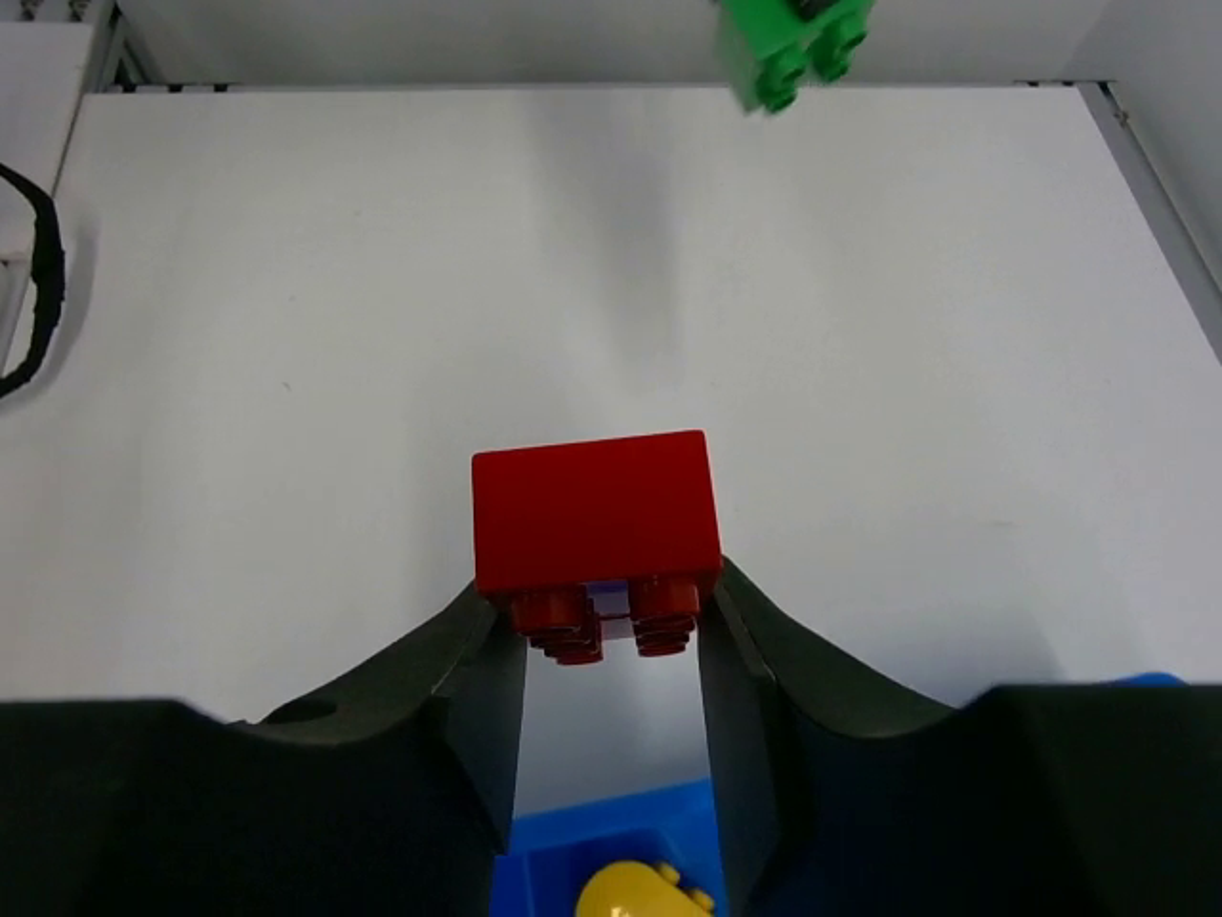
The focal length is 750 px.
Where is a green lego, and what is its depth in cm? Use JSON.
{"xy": [774, 42], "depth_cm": 16.8}
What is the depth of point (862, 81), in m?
0.646
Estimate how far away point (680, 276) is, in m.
0.450
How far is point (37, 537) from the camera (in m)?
0.351
